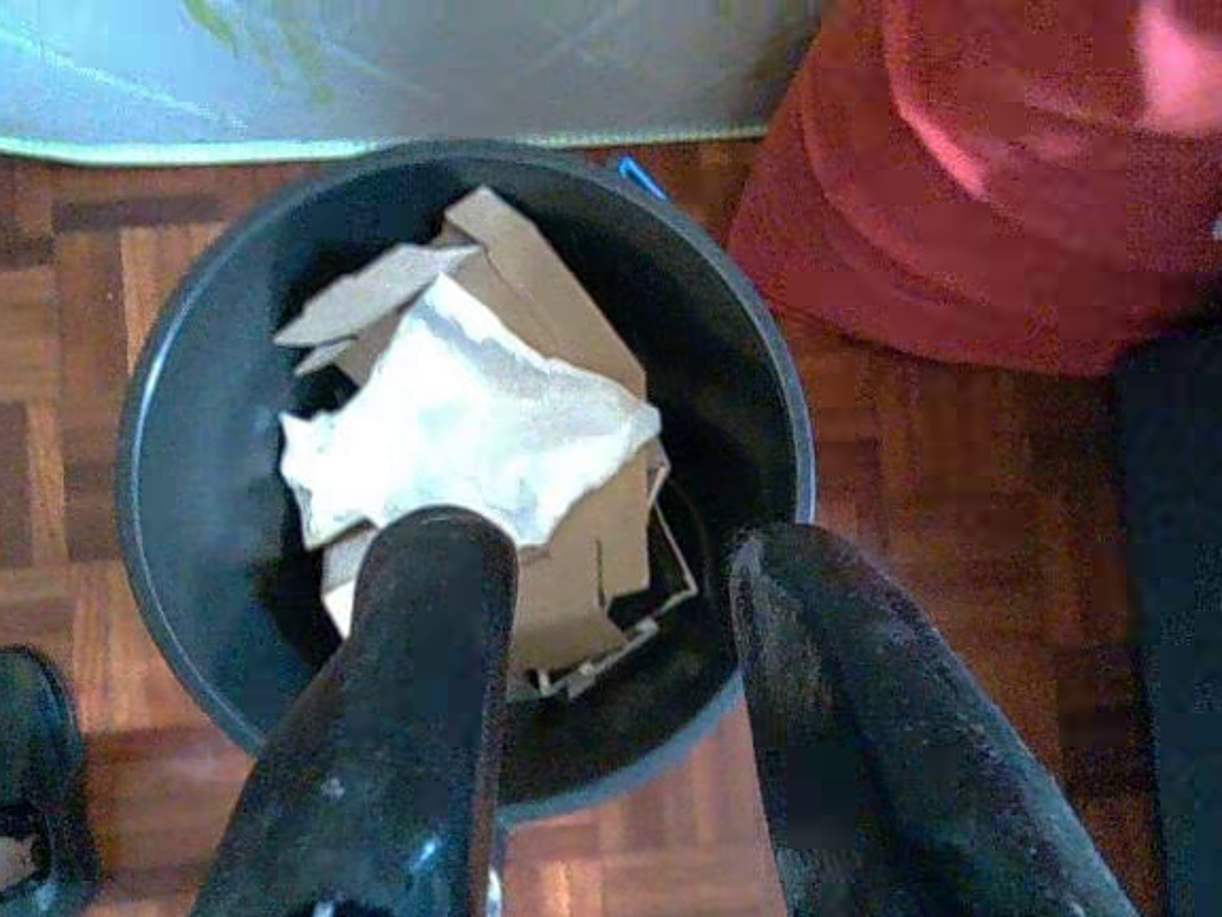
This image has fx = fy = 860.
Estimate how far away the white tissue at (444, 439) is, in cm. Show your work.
Physical size: about 14.3 cm
Endpoints: (373, 367), (544, 541)
Apparent size = sqrt((544 - 373)^2 + (541 - 367)^2) = 244 px
Distance = focal length * physical size / apparent size = 860 * 14.3 / 244 = 50.4 cm
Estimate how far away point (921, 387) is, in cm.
69.7
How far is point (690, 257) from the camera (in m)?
0.409
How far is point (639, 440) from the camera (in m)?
0.456
